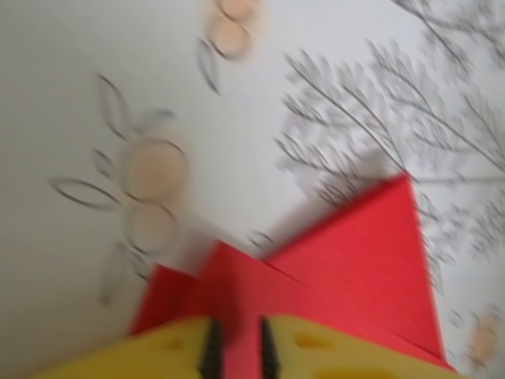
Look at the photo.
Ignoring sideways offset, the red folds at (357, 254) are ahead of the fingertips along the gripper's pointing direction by 28 millimeters.
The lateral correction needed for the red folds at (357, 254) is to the right.
